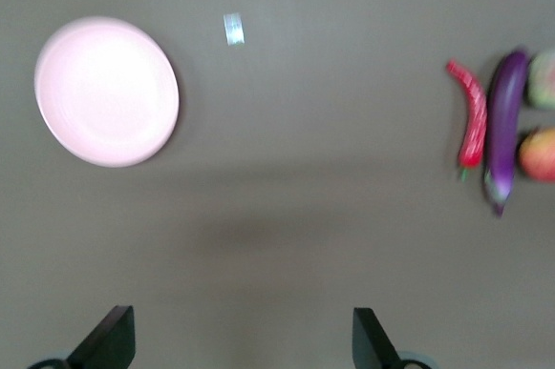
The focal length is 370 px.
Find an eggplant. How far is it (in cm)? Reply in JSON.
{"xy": [506, 92], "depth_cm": 51.6}
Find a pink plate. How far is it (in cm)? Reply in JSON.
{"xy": [105, 81], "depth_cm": 52.6}
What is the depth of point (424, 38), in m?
0.53
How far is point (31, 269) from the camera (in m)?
0.60
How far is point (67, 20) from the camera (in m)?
0.51
